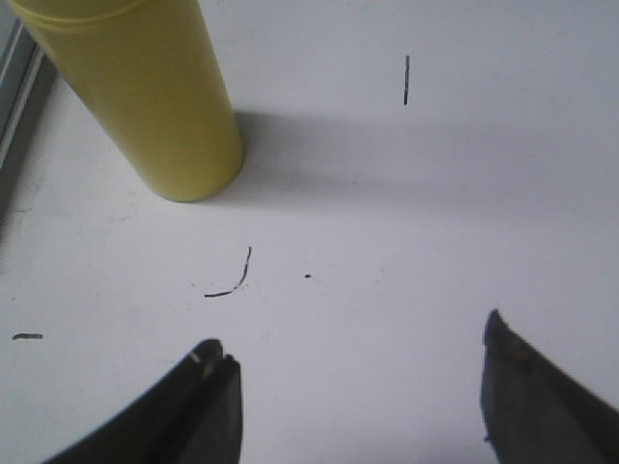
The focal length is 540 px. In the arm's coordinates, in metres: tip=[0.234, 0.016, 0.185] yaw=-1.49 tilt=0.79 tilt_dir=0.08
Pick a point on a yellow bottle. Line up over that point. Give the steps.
Yellow bottle: at (125, 37)
Going straight down, the gripper lands at: (362, 435)
Gap right in the picture ≈ -0.081 m
Gap up in the picture ≈ 0.125 m
Picture right, in the arm's axes = (cos(yaw), sin(yaw)) = (cos(-1.49), sin(-1.49)) = (0.081, -0.997)
Picture up, in the arm's axes = (-sin(yaw), cos(yaw)) = (0.997, 0.081)
Move = gap right × picture right + gap up × picture up = -0.081 × (0.081, -0.997) + 0.125 × (0.997, 0.081) = (0.118, 0.091) m
Target = tip + move = (0.234, 0.016) + (0.118, 0.091) = (0.352, 0.107) m
Length of the move = √(0.118² + 0.091²) = 0.149 m
Lined up already (within 0.02 m)? 0.149 ≥ 0.02, so no
